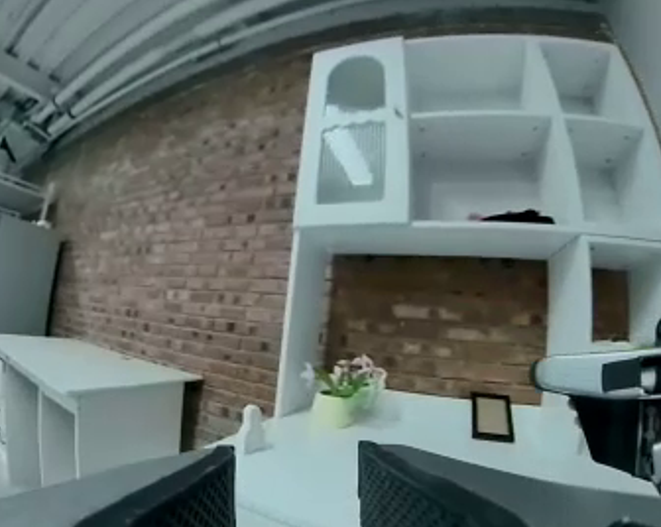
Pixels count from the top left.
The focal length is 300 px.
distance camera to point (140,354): 1.25 m
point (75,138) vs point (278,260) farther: Point (75,138)
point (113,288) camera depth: 1.45 m
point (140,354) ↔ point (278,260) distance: 0.88 m
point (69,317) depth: 1.55 m
